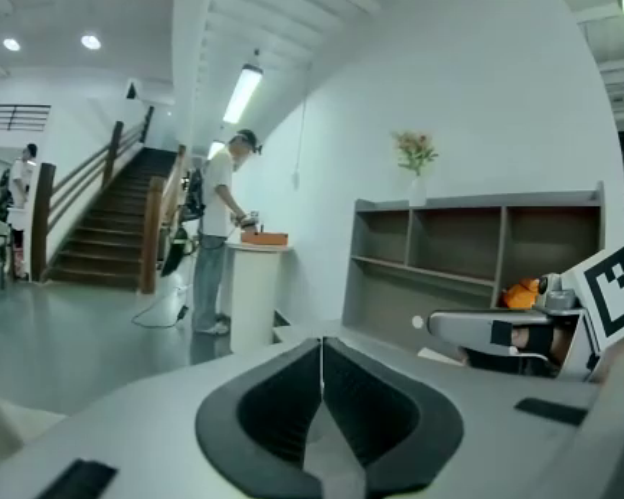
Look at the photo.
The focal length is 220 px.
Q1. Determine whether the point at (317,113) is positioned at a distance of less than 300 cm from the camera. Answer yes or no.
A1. yes

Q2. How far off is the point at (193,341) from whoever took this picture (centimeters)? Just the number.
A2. 152.9

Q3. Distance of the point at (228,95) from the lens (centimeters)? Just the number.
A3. 247.2

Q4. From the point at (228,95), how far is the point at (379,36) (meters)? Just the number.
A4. 2.300

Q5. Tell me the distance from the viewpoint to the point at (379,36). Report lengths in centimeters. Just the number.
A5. 99.5

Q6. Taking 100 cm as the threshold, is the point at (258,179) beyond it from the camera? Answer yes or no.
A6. yes

